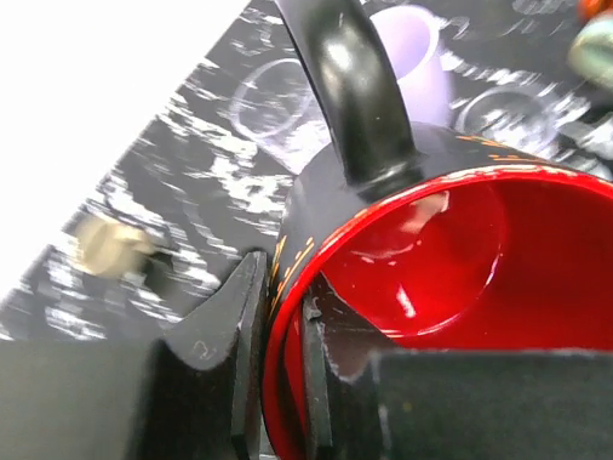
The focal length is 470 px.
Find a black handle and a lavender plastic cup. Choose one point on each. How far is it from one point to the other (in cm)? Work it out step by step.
Black handle: pixel (336, 40), depth ≈ 9.9 cm
Lavender plastic cup: pixel (408, 33), depth ≈ 37.6 cm
Difference in the image plane ≈ 13.4 cm
Depth difference = 37.6 − 9.9 = 27.7 cm
Distance = √(difference in the image plane² + depth difference²) = √(13.4² + 27.7²) = 30.8 cm
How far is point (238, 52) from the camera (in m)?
0.632
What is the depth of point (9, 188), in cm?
63.8
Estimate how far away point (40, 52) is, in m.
0.579
